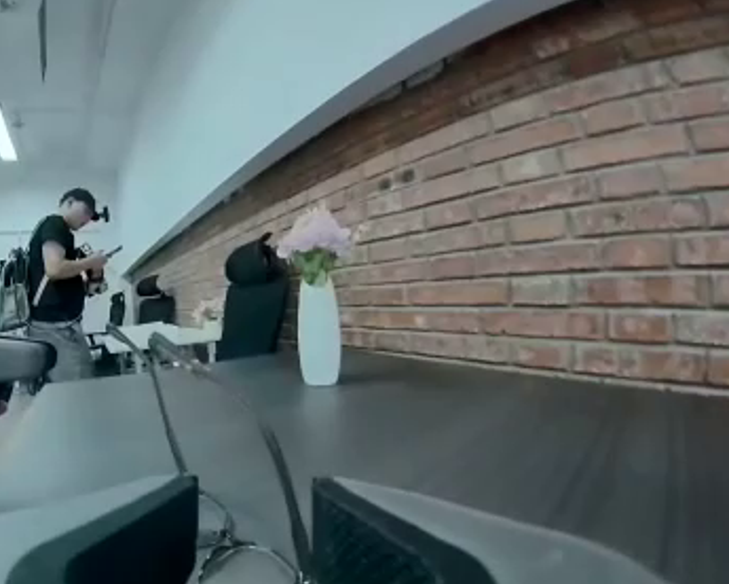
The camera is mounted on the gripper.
**How far away does the surface at (328, 28) sit from the point where this was shot? Use a full sentence.**
In camera coordinates, the surface at (328, 28) has a depth of 0.787 m.

**How far away does the surface at (362, 365) sit from the point where this was shot? Use a full sentence.**
In camera coordinates, the surface at (362, 365) has a depth of 0.753 m.

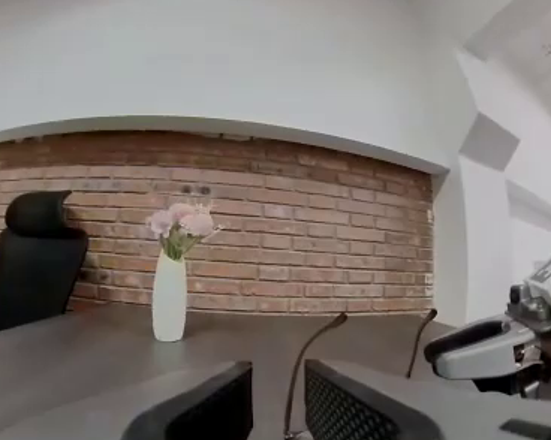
**How far away does the surface at (324, 324) sit from the point where this was shot? Use a full sentence.**
In camera coordinates, the surface at (324, 324) has a depth of 0.675 m.

**How far away does the surface at (141, 264) sit from the point where this was shot? Use a full sentence.**
In camera coordinates, the surface at (141, 264) has a depth of 0.764 m.

